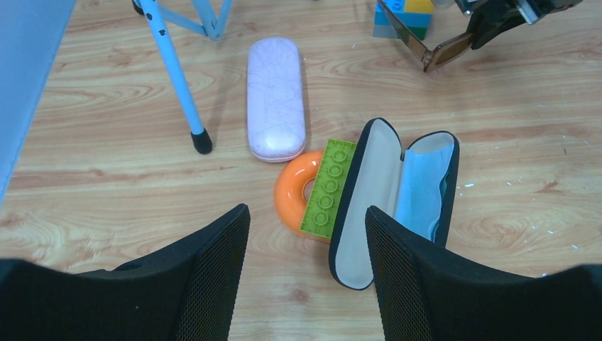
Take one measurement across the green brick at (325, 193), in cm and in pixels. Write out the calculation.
True size ≈ 9.7 cm
Endpoints: (314, 235), (340, 140)
Size in pixels = √((340 - 314)² + (235 - 140)²) = 98 px
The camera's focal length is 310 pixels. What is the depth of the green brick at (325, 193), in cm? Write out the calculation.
Distance from the camera = focal length · true size / size in pixels = 310 · 9.7 / 98 = 30.7 cm
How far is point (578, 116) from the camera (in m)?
0.321
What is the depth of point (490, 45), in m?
0.368
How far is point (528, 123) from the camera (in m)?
0.324
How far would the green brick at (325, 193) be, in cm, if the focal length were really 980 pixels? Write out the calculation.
Distance from the camera = focal length · true size / size in pixels = 980 · 9.7 / 98 = 97.0 cm
